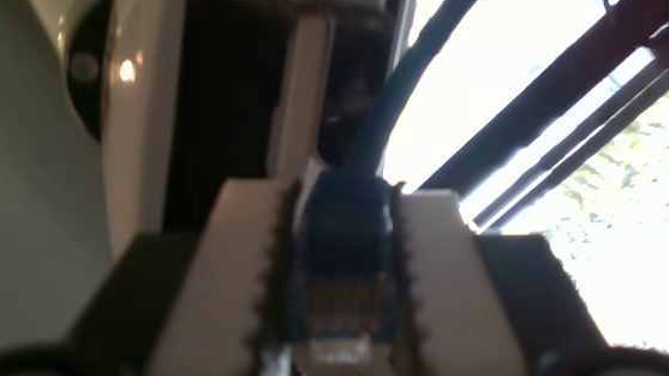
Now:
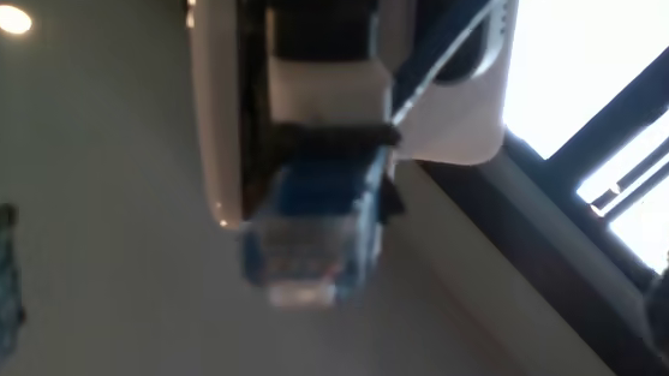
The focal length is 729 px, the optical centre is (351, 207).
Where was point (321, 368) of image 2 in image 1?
out of view
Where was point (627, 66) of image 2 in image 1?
[483, 112]
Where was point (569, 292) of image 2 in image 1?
hidden
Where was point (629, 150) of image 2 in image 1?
[484, 191]
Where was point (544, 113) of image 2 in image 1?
[408, 152]
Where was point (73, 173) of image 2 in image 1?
out of view
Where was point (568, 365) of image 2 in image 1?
out of view
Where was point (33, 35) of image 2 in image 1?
out of view
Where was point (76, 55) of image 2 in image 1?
out of view
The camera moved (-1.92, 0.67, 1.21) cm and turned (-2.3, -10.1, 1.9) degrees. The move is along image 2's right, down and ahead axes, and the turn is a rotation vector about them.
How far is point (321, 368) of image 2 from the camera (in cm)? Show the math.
Same point in image 1: out of view, so can't triangulate
Depth ~ 185.2 cm
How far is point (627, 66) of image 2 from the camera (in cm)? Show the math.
Same point in image 1: (483, 112)
Lens distortion: small
With the camera's turn undone = (483, 112) rotated by (2.3, 10.1, -1.9) degrees = (619, 70)
Parallax in x = 619 - 627 = -8 px, too small to triangulate
Depth ~ 283.2 cm
